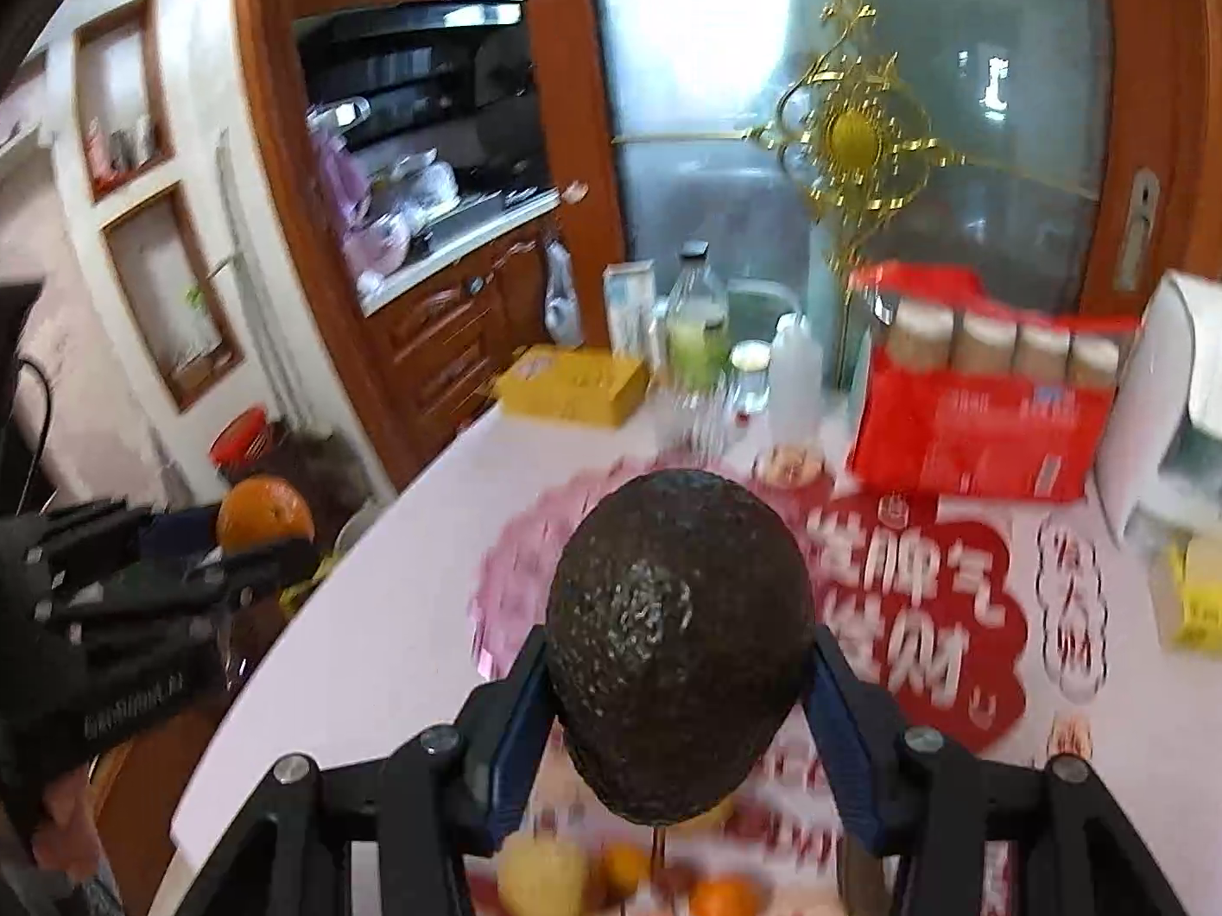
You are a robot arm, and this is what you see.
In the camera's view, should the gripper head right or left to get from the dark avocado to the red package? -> right
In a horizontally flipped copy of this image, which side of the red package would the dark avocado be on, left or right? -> right
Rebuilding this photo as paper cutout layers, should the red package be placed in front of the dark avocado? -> no
